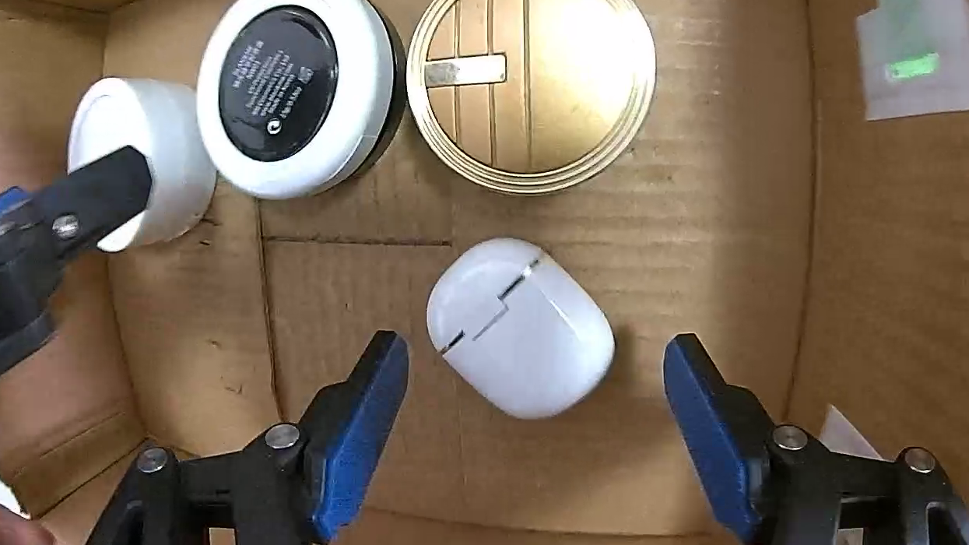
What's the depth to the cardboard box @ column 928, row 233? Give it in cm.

Approx. 8.0 cm.

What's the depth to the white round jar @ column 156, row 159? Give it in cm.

Approx. 12.6 cm.

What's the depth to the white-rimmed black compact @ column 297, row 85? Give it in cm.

Approx. 12.5 cm.

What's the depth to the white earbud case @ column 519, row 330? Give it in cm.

Approx. 12.8 cm.

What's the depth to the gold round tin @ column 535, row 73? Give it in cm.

Approx. 11.3 cm.

